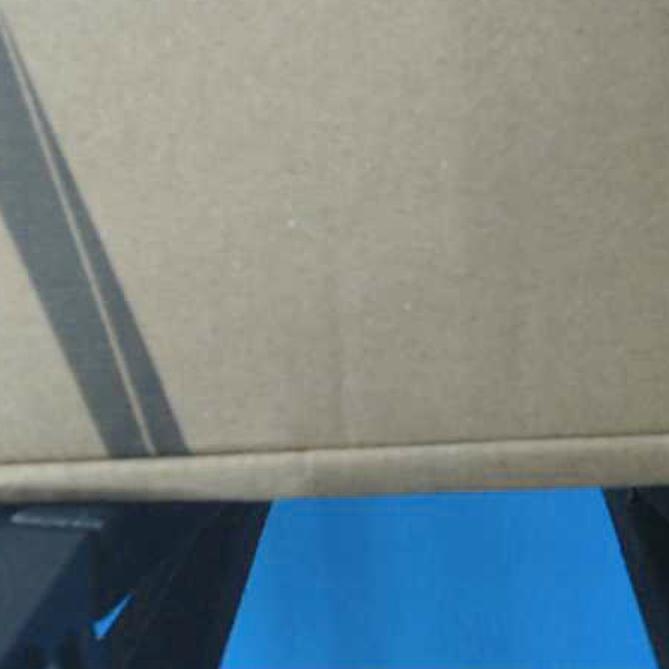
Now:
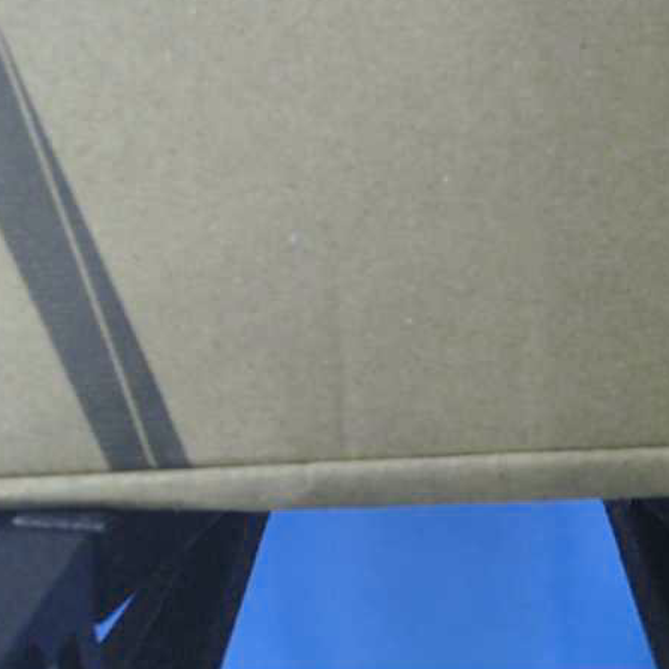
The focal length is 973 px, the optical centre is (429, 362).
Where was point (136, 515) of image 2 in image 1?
on the gripper
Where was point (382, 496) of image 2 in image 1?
moved
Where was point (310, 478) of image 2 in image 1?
moved
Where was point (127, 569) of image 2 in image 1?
on the gripper
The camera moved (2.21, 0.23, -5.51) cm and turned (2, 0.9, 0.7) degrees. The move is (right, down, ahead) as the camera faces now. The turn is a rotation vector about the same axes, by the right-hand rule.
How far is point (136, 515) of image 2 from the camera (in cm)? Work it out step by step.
In image 1: it moves with the camera, so can't triangulate
Estimated depth ≈ 10.0 cm
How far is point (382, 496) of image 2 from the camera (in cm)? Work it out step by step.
In image 1: it moved, so can't triangulate
Estimated depth ≈ 9.7 cm
